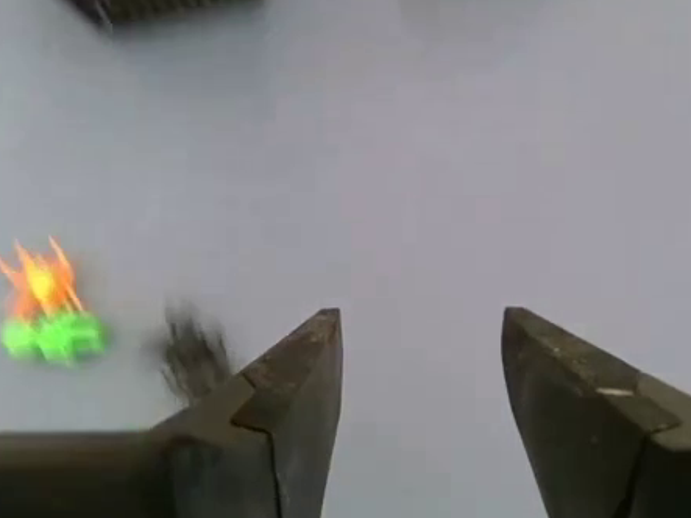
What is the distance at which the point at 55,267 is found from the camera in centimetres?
21.6

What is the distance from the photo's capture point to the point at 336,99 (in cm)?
24.3

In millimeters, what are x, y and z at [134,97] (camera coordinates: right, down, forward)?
(-101, -78, 247)

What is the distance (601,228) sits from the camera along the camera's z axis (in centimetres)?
21.6

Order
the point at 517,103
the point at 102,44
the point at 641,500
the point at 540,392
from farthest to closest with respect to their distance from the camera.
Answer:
1. the point at 102,44
2. the point at 517,103
3. the point at 540,392
4. the point at 641,500

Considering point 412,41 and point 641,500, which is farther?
point 412,41

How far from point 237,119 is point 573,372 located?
205 millimetres

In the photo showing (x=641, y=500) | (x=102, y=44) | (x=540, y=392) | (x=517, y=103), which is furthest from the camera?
(x=102, y=44)

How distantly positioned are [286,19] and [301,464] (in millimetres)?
243

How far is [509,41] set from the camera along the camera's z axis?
25.0 cm

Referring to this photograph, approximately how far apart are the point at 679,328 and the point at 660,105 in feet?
0.36

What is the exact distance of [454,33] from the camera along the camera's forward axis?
0.25 meters

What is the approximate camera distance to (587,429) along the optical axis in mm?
71

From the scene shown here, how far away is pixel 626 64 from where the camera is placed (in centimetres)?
24.3

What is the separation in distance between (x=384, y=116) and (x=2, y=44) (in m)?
0.20

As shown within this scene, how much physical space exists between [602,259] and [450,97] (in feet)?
0.34

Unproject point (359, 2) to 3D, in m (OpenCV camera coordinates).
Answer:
(0.008, -0.134, 0.261)

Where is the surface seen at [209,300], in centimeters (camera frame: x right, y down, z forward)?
(-5.6, 1.7, 21.3)

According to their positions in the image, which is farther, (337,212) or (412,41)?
(412,41)

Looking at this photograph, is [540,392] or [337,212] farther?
[337,212]

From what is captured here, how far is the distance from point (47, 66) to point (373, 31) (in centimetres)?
16.3

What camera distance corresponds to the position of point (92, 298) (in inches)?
8.47

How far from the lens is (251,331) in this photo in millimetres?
208
